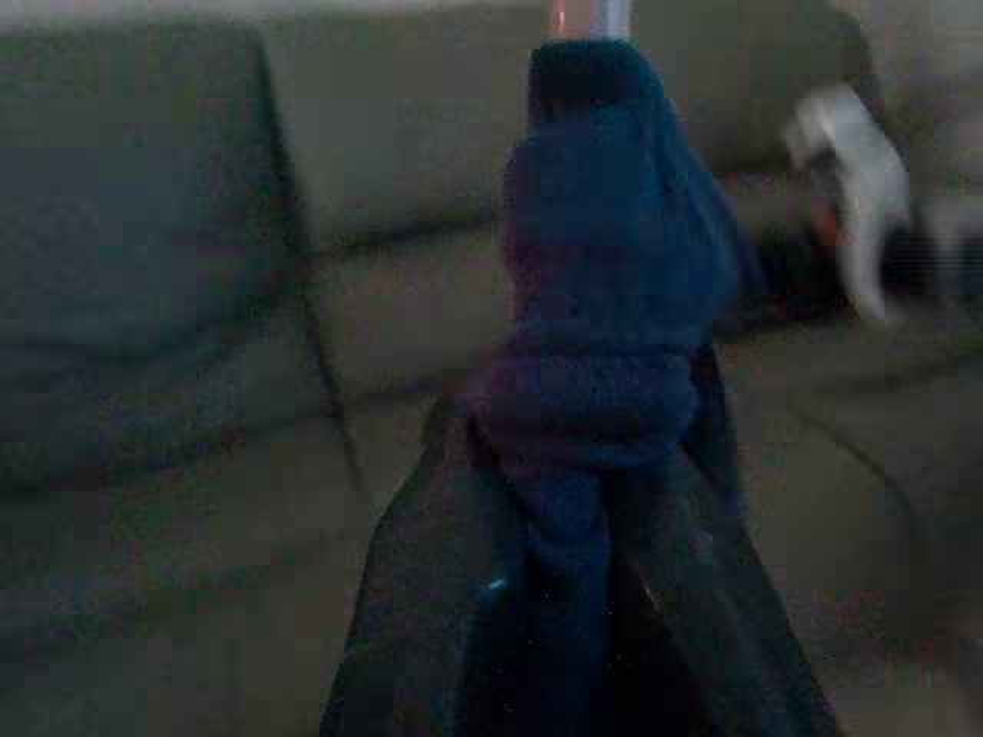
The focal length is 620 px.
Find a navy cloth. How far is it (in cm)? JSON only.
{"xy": [625, 249], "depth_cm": 6.9}
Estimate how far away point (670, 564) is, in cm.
6.2
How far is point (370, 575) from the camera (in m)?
0.07
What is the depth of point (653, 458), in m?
0.07
